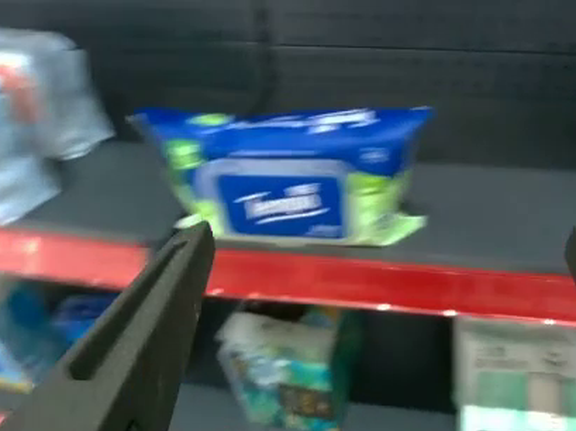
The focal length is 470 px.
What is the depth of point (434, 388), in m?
0.744
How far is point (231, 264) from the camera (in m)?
0.390
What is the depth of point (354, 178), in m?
0.328
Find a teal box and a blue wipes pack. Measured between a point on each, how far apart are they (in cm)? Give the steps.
Teal box: at (289, 350), depth ≈ 56.3 cm
Blue wipes pack: at (292, 178), depth ≈ 33.2 cm
Offset across the image ≈ 17.1 cm
Depth offset = 56.3 - 33.2 = 23.1 cm
Straight-line distance = √(offset across the image² + depth offset²) = √(17.1² + 23.1²) = 28.7 cm
